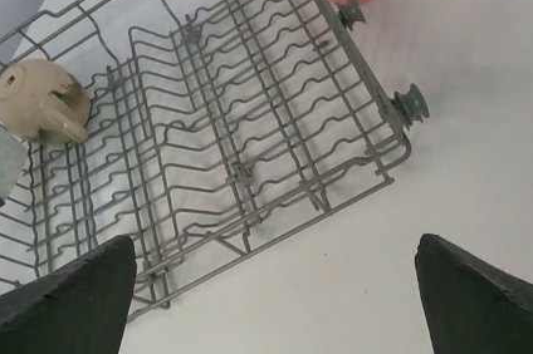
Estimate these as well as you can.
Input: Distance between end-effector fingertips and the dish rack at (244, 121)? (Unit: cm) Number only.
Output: 40.7
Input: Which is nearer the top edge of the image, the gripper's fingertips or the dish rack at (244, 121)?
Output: the dish rack at (244, 121)
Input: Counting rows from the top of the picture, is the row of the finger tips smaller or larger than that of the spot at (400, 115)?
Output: larger
